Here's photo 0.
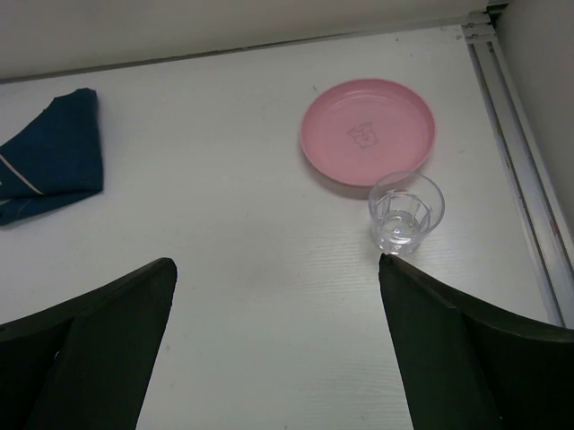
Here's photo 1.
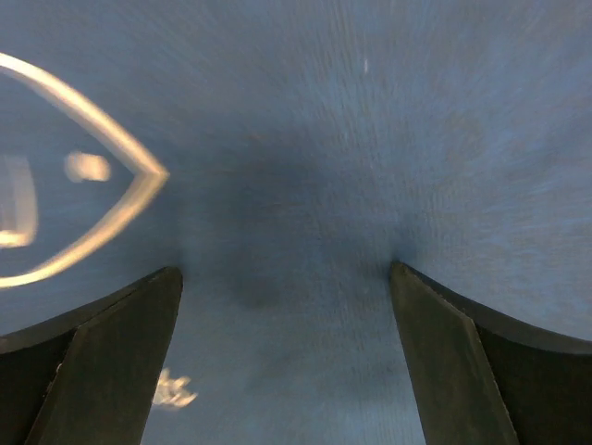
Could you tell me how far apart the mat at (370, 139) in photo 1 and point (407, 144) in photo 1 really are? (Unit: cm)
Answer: 1.3 cm.
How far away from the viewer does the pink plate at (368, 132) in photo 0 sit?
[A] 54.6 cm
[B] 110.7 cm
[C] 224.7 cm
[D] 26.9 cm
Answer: A
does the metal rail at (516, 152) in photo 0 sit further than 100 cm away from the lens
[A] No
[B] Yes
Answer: A
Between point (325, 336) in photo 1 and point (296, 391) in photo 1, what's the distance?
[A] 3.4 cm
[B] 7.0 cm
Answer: A
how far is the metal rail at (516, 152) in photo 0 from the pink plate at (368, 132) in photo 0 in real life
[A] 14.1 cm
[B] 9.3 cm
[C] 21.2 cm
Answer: C
